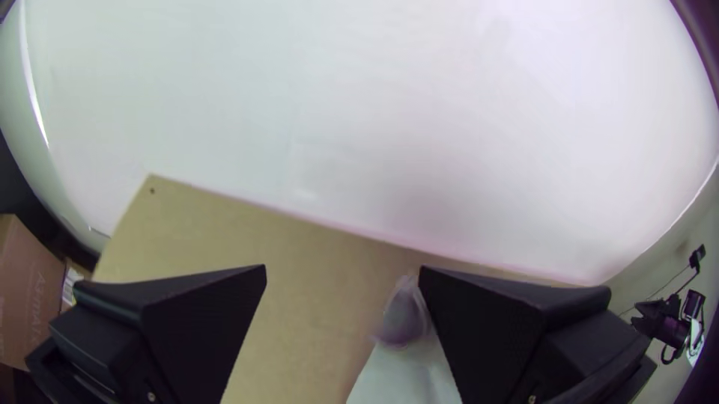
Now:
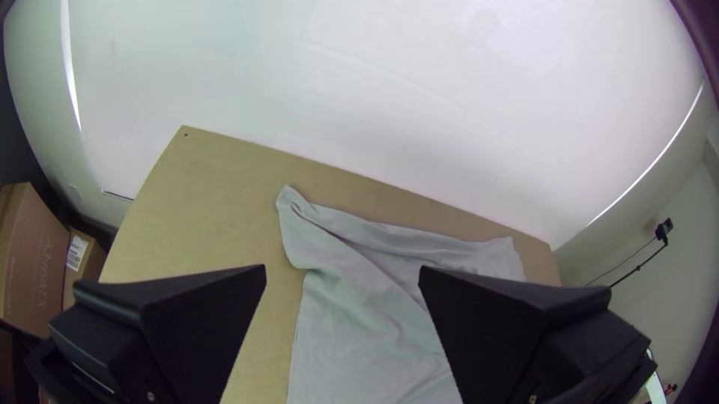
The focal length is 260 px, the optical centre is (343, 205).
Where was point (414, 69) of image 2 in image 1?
[509, 95]
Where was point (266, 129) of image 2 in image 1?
[264, 184]
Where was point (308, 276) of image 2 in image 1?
out of view
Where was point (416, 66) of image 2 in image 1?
[512, 91]
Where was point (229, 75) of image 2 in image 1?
[197, 101]
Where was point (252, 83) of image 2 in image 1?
[233, 113]
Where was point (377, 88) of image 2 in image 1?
[449, 124]
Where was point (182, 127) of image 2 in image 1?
[149, 177]
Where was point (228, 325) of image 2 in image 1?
on the gripper
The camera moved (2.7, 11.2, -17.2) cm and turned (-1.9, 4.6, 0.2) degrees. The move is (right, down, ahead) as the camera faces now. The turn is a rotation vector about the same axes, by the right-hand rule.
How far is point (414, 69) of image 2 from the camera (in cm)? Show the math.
Match in image 1: (509, 95)
Lens distortion: too large to triangulate
Depth: about 37.8 cm
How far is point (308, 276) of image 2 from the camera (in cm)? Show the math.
Match in image 1: out of view, so can't triangulate
Depth: about 38.3 cm
